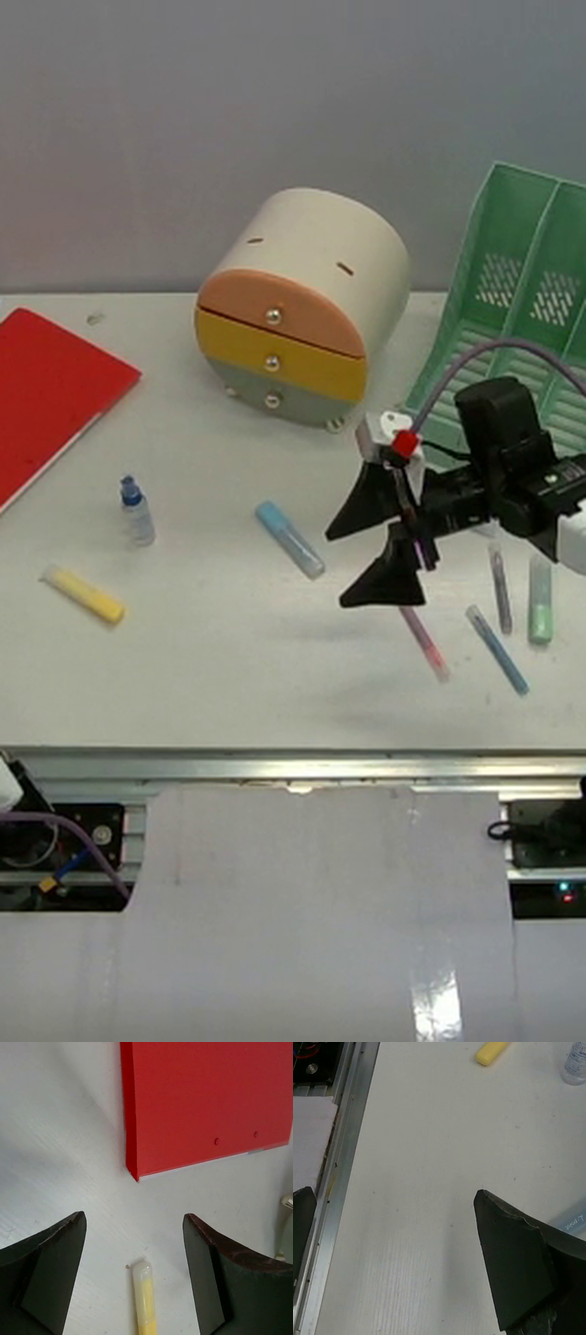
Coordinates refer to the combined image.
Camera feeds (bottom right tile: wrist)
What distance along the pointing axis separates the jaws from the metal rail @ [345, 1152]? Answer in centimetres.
19.0 centimetres
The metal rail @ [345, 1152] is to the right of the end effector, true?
no
